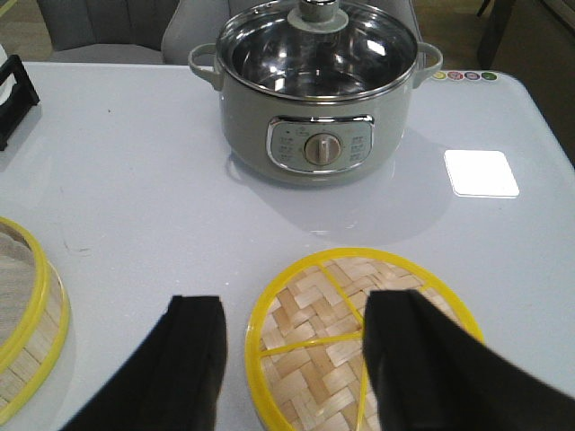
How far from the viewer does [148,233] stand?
51.5cm

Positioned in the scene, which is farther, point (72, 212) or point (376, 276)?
point (72, 212)

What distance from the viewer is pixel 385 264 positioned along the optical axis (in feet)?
1.523

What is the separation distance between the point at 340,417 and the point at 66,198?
1.339ft

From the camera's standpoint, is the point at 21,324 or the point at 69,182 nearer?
the point at 21,324

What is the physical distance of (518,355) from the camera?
0.421 meters

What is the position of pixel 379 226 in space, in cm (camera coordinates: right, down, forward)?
(11.3, 2.6, 52.8)

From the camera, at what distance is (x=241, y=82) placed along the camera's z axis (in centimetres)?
47.9

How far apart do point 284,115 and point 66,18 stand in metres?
1.179

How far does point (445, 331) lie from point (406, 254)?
1.394 feet

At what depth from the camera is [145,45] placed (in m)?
1.398

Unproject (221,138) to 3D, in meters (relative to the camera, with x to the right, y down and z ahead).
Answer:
(-0.091, -0.095, 0.636)

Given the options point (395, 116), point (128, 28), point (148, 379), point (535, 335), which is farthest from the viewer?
point (128, 28)

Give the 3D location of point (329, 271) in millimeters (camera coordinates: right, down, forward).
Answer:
(46, 68, 453)

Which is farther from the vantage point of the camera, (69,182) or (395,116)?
(69,182)

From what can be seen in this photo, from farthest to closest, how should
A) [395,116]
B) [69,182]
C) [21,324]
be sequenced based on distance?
[69,182], [395,116], [21,324]

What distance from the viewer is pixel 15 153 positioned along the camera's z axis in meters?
0.608

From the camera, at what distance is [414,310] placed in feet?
0.338

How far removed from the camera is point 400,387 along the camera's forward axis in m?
0.081

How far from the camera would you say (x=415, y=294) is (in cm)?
10.8

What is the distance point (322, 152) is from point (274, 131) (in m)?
0.058

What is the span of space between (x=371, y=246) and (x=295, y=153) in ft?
0.451

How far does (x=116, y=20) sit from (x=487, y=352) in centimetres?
151.2
